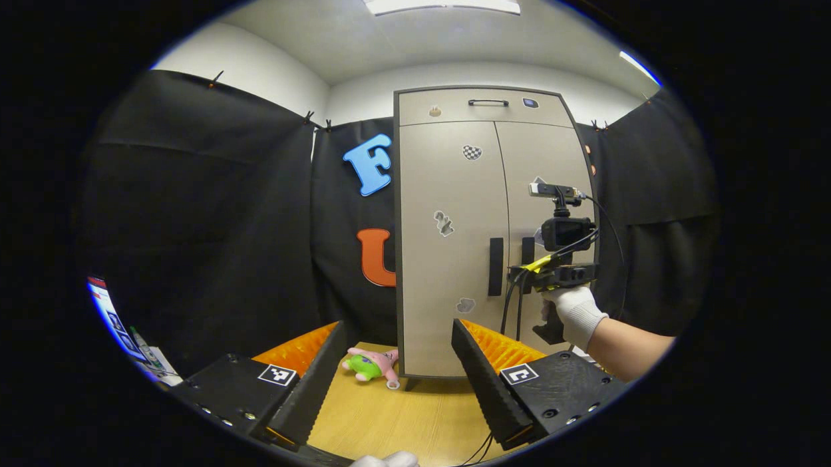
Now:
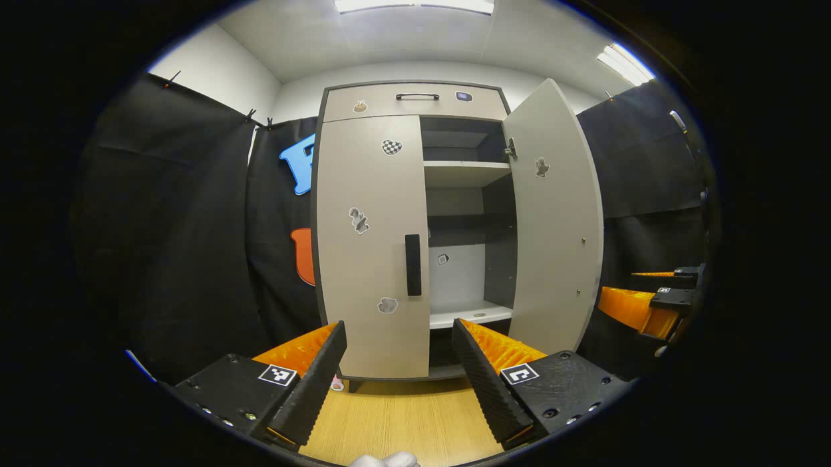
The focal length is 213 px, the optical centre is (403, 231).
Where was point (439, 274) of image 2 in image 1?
hidden
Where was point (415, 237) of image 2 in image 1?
[499, 240]
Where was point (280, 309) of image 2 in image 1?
[341, 307]
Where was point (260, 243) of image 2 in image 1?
[325, 242]
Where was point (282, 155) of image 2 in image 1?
[345, 157]
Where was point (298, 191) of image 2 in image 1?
[364, 193]
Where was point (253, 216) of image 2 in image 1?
[318, 216]
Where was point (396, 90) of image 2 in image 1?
[467, 96]
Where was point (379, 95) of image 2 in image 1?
[451, 100]
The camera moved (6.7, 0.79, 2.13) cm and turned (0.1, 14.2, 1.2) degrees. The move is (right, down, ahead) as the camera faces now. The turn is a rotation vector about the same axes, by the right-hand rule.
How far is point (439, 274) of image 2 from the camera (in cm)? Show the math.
In image 1: hidden, so can't triangulate
Depth ≈ 74.2 cm
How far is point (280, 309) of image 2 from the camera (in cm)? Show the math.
In image 1: (341, 307)
Lens distortion: too large to triangulate
Depth ≈ 84.8 cm
